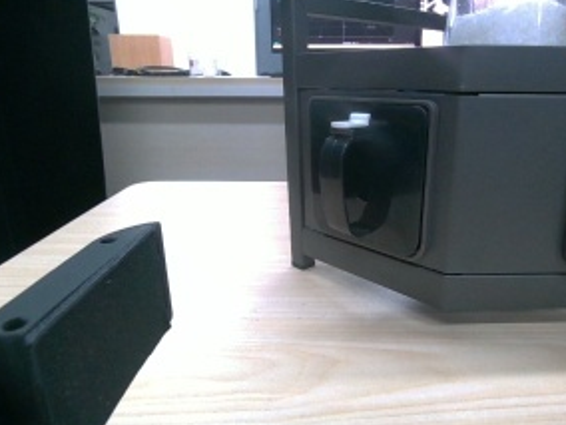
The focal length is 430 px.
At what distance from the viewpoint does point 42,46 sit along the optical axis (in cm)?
131.5

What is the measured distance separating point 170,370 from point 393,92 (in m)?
0.174

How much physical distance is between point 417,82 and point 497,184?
0.063 metres

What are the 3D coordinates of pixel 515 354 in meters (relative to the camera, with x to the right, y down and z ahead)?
(0.118, 0.072, 0.208)

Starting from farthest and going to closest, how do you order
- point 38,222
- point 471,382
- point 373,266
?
point 38,222
point 373,266
point 471,382

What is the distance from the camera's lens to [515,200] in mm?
201

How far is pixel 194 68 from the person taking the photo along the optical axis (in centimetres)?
168.7

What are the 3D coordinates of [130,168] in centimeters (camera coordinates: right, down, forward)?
(-57.0, -16.6, 171.0)

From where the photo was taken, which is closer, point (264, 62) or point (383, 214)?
point (383, 214)

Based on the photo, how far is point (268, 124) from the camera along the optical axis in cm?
162.1

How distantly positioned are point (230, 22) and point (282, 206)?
3.787m

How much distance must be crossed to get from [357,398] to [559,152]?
0.149 metres

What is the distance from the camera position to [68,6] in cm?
129.6

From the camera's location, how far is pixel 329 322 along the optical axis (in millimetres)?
250

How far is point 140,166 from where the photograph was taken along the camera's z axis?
170.6 centimetres

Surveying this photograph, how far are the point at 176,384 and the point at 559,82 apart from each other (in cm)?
22.3

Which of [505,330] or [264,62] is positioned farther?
[264,62]

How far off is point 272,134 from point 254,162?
0.420 ft

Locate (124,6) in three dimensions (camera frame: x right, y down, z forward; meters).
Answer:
(-1.555, -2.036, 4.453)

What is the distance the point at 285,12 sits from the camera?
0.853ft

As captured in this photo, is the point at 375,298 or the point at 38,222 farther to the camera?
the point at 38,222

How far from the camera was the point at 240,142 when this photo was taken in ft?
5.409

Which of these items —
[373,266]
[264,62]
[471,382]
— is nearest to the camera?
[471,382]
